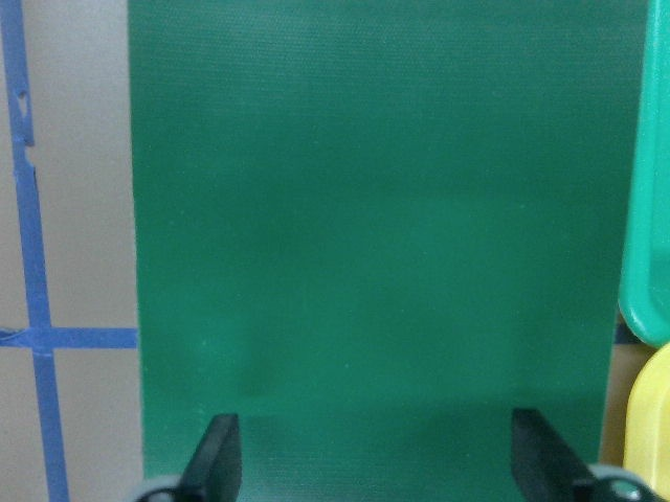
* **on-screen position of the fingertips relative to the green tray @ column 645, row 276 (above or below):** below
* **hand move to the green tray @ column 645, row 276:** 11.4 cm to the right, 4.5 cm up and 4.1 cm forward
